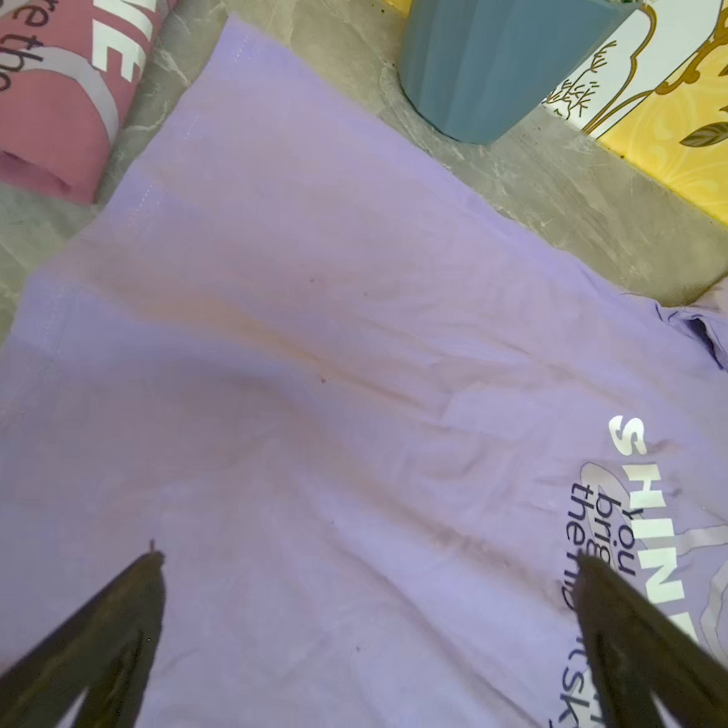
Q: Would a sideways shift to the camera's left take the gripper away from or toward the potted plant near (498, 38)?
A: away from
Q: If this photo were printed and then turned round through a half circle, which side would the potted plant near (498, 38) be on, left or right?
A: left
